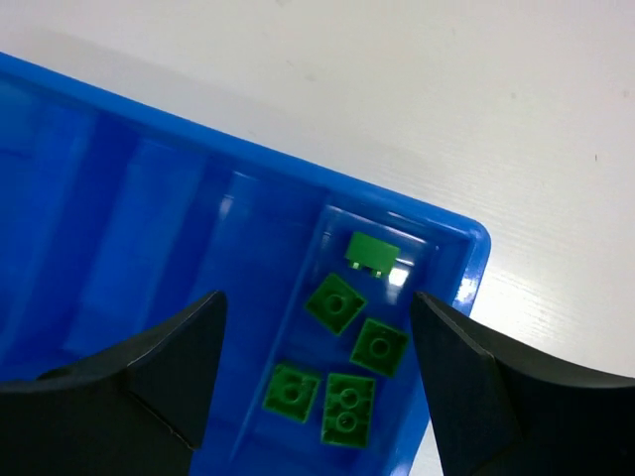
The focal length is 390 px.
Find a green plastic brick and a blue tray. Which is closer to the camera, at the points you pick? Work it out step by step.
Green plastic brick: pixel (349, 392), depth ≈ 26.4 cm
Blue tray: pixel (137, 208), depth ≈ 30.4 cm
Comparison: 26.4 < 30.4
Closer to the camera: green plastic brick
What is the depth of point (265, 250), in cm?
29.3
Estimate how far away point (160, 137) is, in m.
0.272
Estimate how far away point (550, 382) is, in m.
0.062
